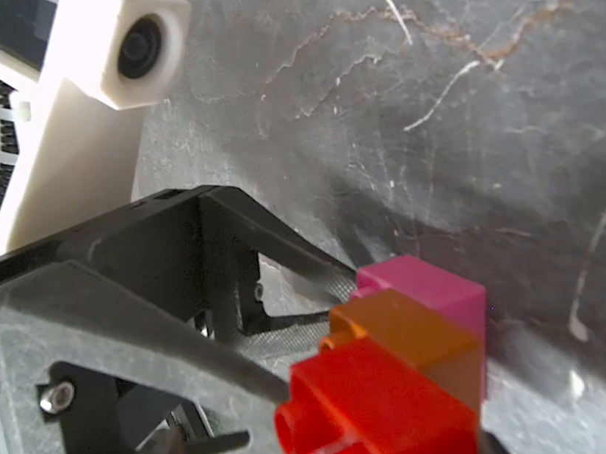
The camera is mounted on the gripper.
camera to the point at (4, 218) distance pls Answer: 15.1 centimetres
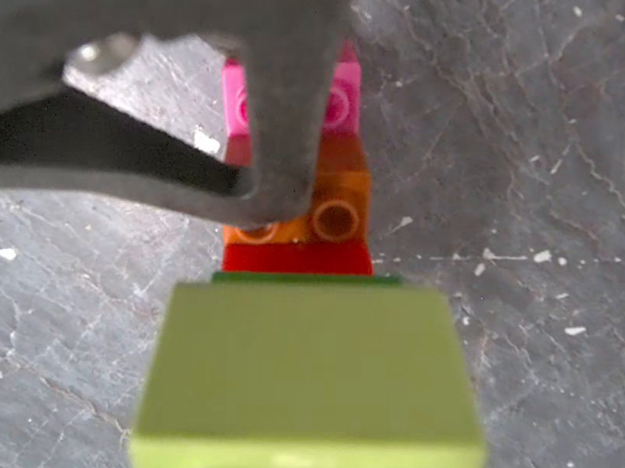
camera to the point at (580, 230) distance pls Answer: 16.8 centimetres
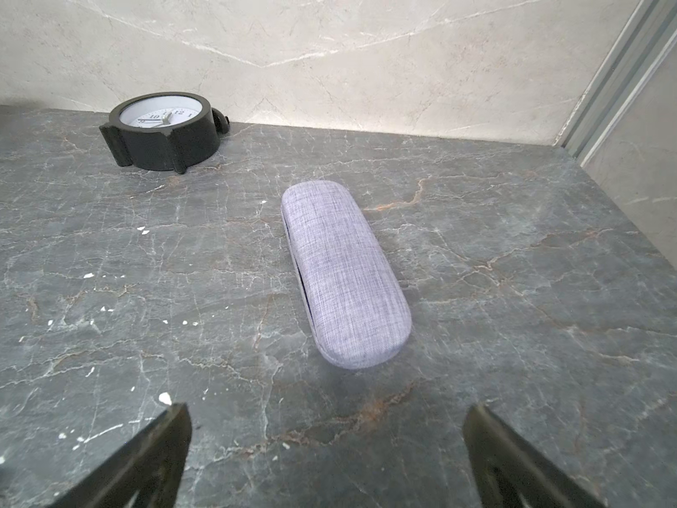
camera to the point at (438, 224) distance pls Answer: 27.7 centimetres
